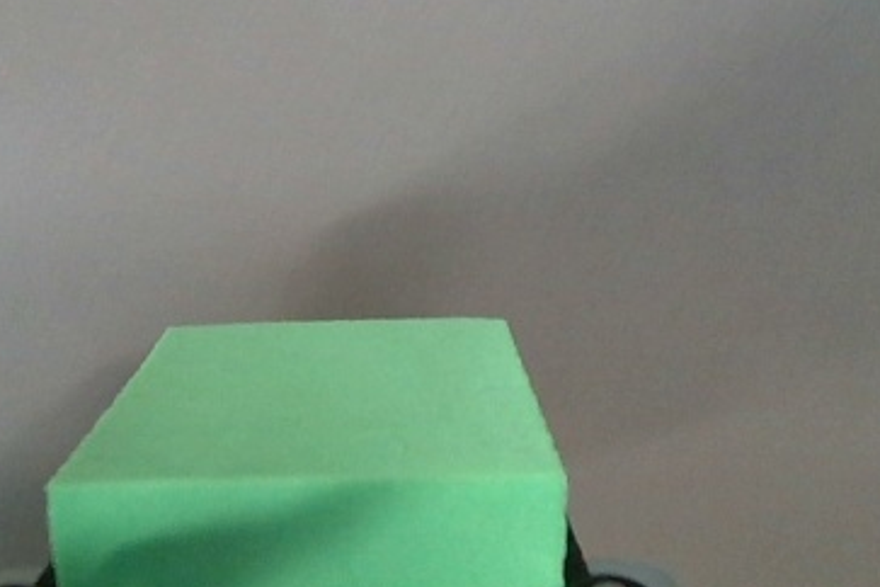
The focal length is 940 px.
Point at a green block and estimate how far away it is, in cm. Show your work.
Position in the image: (309, 517)
Edges: (52, 528), (563, 528)
Size in pixels = 563 - 52 = 511 px
Actual size ~ 5.8 cm
Distance = focal length * actual size / size in pixels = 940 * 5.8 / 511 = 10.7 cm
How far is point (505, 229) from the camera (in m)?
0.220
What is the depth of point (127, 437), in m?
0.117
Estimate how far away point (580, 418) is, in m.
0.227
